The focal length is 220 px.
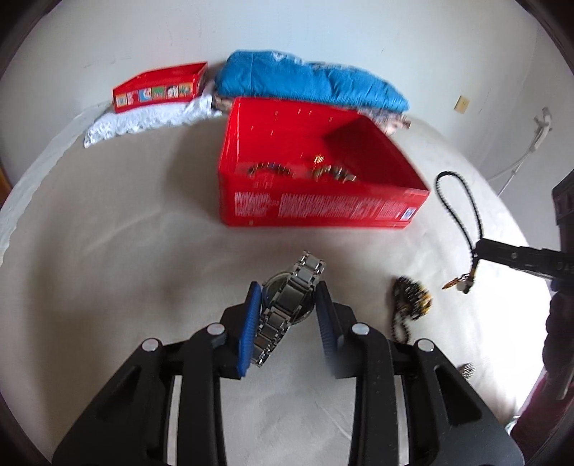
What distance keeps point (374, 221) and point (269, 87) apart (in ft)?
1.132

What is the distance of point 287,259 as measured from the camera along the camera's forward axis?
21.9 centimetres

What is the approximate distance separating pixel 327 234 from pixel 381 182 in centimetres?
16.5

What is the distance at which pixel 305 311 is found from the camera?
0.395 ft

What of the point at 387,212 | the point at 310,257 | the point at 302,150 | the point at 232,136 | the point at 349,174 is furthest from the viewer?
the point at 302,150

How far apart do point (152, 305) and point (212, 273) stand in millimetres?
67

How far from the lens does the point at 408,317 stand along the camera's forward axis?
0.197 m

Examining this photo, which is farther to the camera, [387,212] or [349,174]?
[349,174]

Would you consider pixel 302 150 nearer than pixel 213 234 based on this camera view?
No

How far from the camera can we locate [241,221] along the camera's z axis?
0.227 metres

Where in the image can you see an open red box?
[315, 179]

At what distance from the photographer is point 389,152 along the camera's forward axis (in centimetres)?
31.0

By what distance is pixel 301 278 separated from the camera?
0.126 m

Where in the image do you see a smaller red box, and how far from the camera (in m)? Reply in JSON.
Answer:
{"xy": [159, 87], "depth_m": 0.350}

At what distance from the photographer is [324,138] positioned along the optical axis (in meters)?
0.394

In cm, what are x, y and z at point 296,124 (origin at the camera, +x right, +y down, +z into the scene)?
(1.6, -20.5, 36.8)

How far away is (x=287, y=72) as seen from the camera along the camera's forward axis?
1.258ft

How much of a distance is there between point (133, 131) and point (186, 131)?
0.438 feet

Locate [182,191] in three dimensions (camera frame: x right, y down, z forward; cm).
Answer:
(-13.4, -5.6, 25.3)

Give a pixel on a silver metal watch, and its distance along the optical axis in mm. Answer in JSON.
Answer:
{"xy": [287, 308], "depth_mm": 117}
